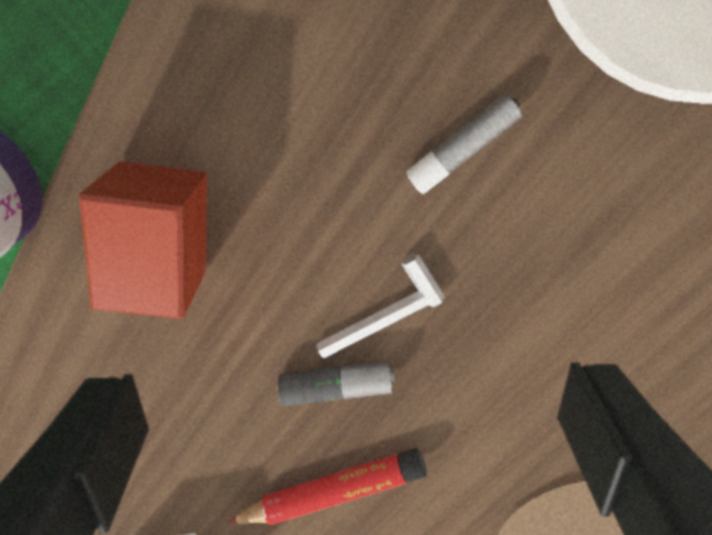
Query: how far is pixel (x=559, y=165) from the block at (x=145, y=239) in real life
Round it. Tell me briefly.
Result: Best guess: 15 centimetres.
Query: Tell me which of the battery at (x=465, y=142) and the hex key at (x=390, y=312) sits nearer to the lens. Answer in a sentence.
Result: That would be the battery.
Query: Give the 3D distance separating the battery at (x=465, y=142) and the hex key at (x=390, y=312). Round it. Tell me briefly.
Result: Looks like 8 centimetres.
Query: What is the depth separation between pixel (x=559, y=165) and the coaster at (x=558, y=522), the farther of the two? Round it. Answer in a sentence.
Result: The coaster at (x=558, y=522) is farther by 9 centimetres.
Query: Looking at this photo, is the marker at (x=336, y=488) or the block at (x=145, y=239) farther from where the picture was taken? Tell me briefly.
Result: Looks like the marker.
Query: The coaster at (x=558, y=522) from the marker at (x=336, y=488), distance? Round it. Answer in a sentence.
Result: That's roughly 13 centimetres.
